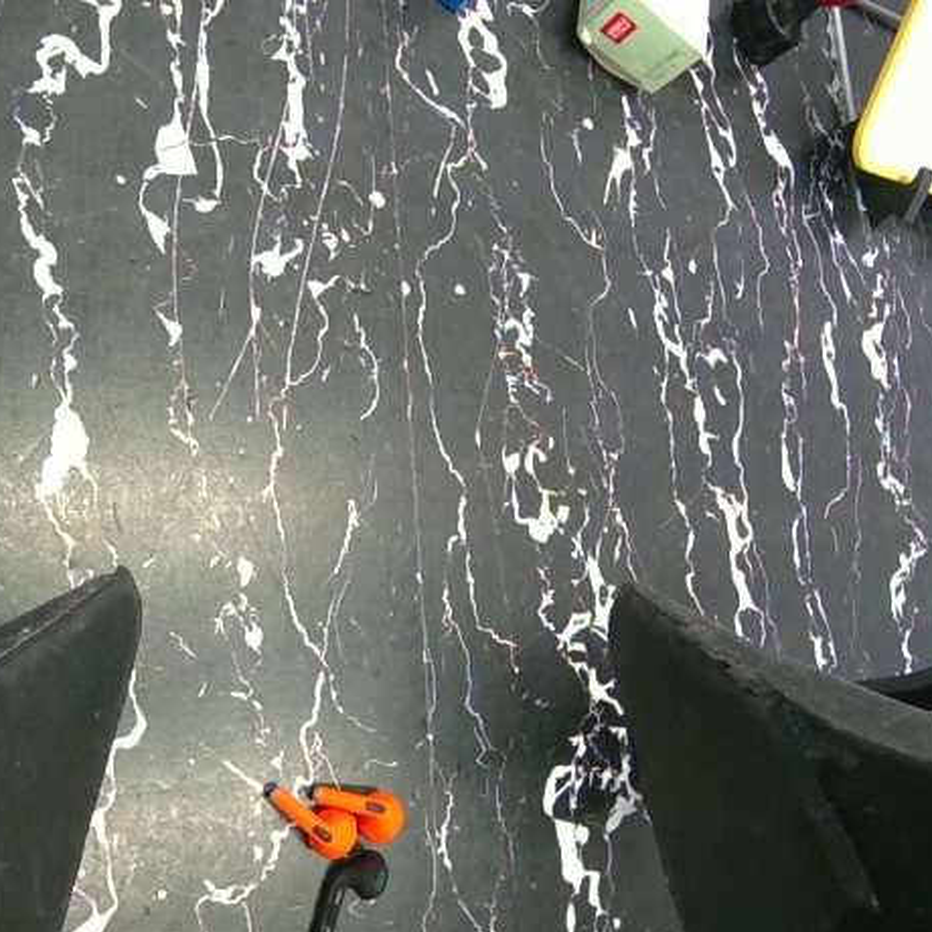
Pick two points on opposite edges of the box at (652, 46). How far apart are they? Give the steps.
True span ≈ 5.5 cm
Opposite edges: (582, 46), (704, 46)
Apparent span = 704 - 582 = 122 px
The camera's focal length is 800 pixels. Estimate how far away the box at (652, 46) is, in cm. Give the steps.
Distance = focal length * true span / apparent span = 800 * 5.5 / 122 = 36.1 cm
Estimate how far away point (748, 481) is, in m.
0.411
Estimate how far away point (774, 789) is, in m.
0.087
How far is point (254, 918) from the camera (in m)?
0.253
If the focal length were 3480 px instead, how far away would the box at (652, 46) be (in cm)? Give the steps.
Distance = focal length * true span / apparent span = 3480 * 5.5 / 122 = 156.9 cm
